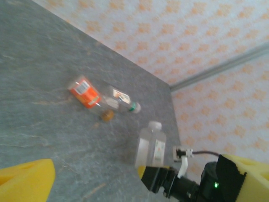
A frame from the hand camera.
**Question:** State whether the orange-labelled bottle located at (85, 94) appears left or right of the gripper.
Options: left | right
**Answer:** left

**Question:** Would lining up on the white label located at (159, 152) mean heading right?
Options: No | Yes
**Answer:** Yes

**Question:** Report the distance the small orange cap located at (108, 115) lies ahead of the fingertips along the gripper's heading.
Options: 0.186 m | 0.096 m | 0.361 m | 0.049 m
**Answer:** 0.361 m

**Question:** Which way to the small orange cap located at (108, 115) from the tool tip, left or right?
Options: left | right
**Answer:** left

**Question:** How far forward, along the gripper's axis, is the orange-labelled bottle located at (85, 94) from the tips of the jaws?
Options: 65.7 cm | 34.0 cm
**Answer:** 34.0 cm

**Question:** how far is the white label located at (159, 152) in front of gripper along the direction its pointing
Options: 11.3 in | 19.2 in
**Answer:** 11.3 in

